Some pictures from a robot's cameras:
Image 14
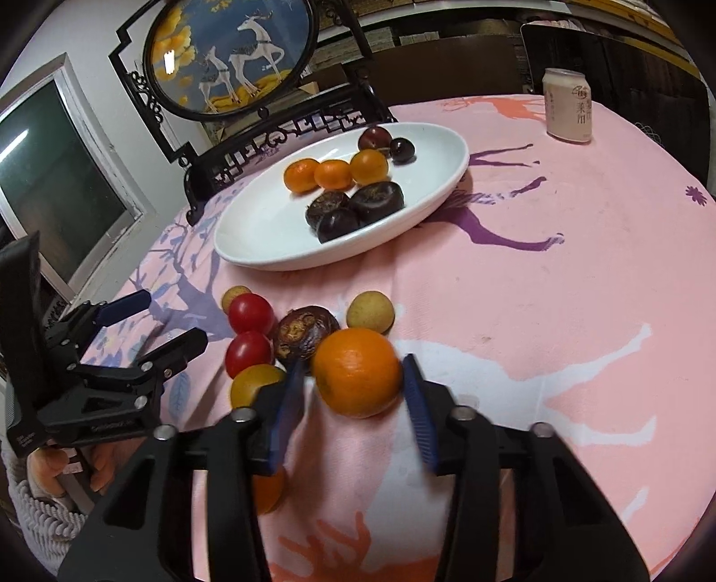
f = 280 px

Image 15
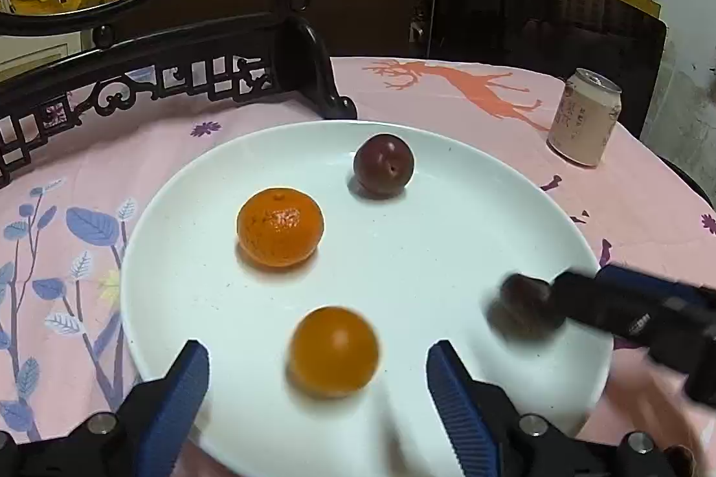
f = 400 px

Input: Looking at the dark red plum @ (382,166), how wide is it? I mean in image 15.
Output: The physical width of the dark red plum @ (382,166) comes out to 4.0 cm.
